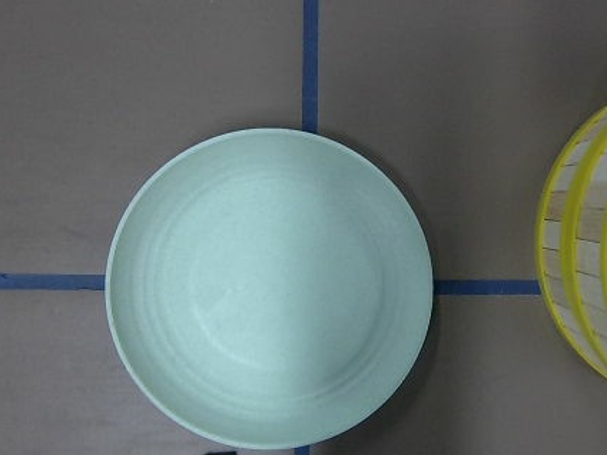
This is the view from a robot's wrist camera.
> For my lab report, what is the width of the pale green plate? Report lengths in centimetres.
19.9
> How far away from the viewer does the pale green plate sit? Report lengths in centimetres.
43.1
